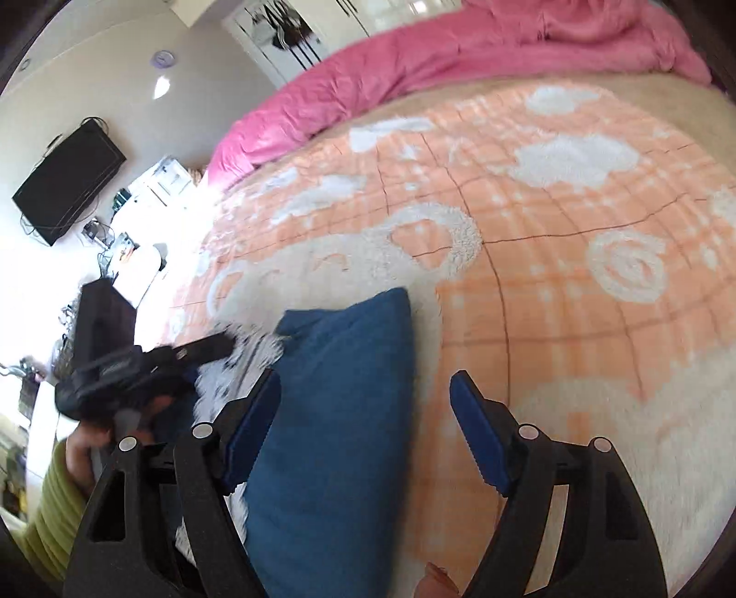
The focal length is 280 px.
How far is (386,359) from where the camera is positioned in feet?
0.487

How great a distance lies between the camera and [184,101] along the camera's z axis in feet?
5.038

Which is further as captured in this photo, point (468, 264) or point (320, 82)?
point (320, 82)

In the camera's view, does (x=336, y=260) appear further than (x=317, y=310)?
Yes

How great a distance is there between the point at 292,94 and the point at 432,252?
2.379ft

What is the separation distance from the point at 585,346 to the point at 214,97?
2955 millimetres

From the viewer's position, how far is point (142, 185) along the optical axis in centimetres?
112.5

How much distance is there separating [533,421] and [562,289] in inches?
3.15

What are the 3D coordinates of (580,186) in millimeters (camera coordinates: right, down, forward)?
(177, -95, 168)

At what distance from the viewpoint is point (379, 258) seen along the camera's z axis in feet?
0.776

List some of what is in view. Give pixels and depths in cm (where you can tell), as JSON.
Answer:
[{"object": "yellow-green sleeve", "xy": [50, 511]}, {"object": "pink duvet", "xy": [414, 64], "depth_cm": 47.4}, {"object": "blanket", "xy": [574, 285], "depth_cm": 13.5}, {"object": "pants", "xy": [340, 414], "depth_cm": 14.2}, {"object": "black television", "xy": [69, 180]}]

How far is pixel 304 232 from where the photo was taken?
0.335m

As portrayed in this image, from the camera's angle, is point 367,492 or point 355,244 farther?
point 355,244

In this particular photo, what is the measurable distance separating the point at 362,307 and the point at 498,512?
0.138 m

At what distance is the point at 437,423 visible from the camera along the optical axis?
13.5 centimetres

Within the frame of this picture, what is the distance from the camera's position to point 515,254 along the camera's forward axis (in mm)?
170

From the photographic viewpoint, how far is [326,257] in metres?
0.279

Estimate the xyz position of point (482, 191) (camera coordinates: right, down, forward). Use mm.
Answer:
(102, -96, 217)
